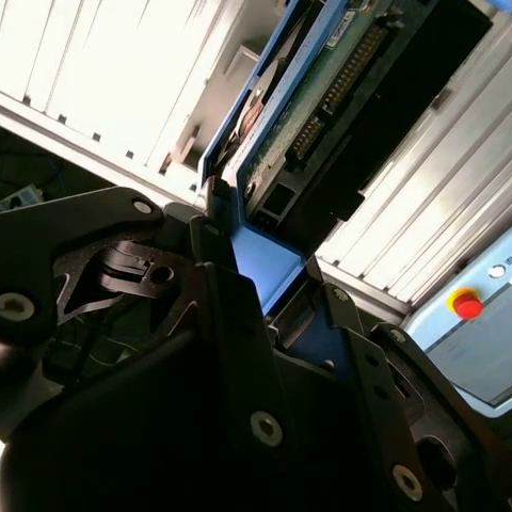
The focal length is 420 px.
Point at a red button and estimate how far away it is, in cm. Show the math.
Position in the image: (468, 306)
Edges: (462, 294), (474, 318)
Span in the image = sqrt((474 - 462)^2 + (318 - 294)^2) = 27 px
True span ≈ 3.1 cm
Distance = focal length * true span / span in the image = 420 * 3.1 / 27 = 48.2 cm
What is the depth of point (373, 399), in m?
0.09
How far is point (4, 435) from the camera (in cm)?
6.2
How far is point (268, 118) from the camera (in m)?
0.15
